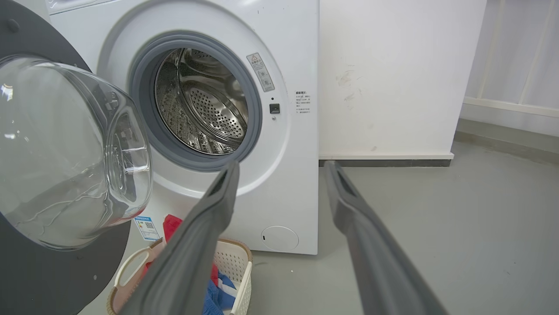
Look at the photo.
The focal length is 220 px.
| d(the surface at (56, 232), the surface at (260, 47)) | 442 mm |
| d(the surface at (147, 118), the surface at (197, 134)) | 305 mm |
| d(the surface at (377, 157), the surface at (174, 140)) | 948 mm |
